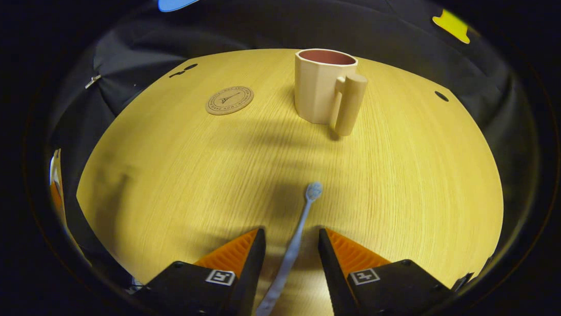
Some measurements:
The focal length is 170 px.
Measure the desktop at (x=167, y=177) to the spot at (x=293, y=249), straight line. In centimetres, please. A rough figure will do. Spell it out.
Eighteen centimetres.

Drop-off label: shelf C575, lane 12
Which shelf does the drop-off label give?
The label gives shelf C575.

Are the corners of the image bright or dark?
Dark

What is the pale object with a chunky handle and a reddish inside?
A mug

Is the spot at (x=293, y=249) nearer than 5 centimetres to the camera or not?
No.

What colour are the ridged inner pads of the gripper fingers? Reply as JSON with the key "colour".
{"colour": "orange"}

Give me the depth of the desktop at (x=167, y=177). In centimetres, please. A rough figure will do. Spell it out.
Eighteen centimetres.

